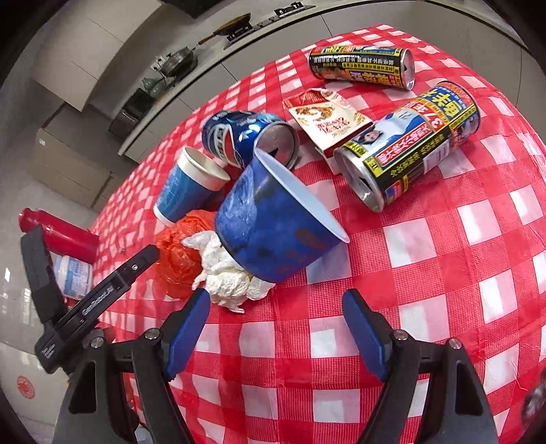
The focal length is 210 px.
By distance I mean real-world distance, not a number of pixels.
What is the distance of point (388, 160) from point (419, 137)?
0.030 meters

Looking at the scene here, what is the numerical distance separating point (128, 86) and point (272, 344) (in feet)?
8.011

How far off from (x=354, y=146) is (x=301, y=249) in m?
0.070

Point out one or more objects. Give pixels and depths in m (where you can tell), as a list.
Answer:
- red bottle [58, 232]
- carton [328, 120]: 0.163 m
- tissue [225, 270]: 0.145 m
- tipped blue cup [273, 219]: 0.101 m
- white jar [73, 277]

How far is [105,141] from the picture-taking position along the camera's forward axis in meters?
1.459

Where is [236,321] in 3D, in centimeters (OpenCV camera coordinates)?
(-3.2, 7.4, 16.8)

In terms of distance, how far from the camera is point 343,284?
0.137 m

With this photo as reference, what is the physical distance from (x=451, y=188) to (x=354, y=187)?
0.080 metres

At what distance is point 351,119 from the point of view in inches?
5.79

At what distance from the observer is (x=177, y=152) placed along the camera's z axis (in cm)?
37.6

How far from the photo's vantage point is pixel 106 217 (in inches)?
22.30

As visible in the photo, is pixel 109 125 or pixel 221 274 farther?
pixel 109 125

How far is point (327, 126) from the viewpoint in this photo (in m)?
0.157

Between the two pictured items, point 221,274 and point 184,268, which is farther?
point 184,268

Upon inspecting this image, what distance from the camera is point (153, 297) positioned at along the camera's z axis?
0.238 m

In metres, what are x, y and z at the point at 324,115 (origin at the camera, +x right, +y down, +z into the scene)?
(0.046, -0.111, 0.170)

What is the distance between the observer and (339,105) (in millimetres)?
169

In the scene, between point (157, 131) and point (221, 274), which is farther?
point (157, 131)
